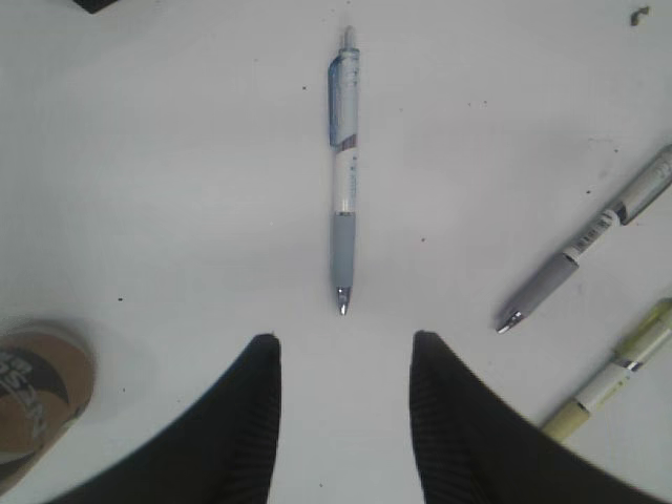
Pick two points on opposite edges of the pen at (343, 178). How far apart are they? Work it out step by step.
Actual size ~ 14.7 cm
Edges: (343, 37), (343, 314)
Apparent size = 314 - 37 = 277 px
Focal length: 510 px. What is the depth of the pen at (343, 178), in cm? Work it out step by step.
Distance from the camera = focal length * actual size / apparent size = 510 * 14.7 / 277 = 27.1 cm
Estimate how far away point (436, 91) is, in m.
0.276
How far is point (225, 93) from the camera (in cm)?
27.2
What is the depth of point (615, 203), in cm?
28.1
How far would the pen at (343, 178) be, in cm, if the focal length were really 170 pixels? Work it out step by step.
Distance from the camera = focal length * actual size / apparent size = 170 * 14.7 / 277 = 9.0 cm
